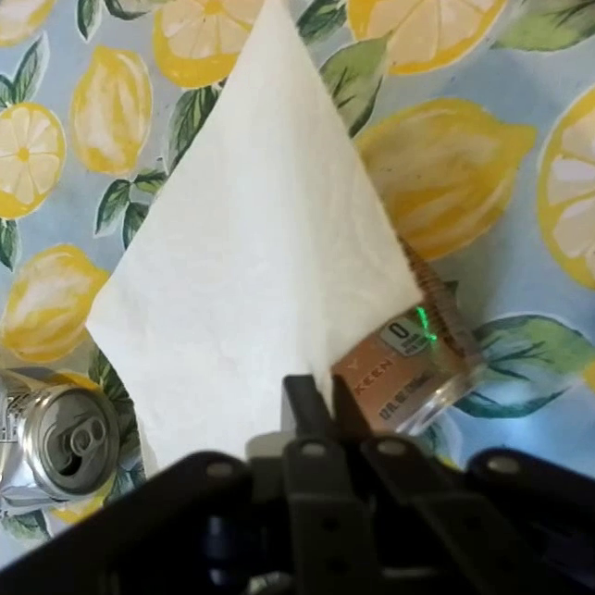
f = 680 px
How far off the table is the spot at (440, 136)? 0 mm
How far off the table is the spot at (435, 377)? 55 mm
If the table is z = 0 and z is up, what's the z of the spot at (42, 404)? 49 mm
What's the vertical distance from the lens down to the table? 275 mm
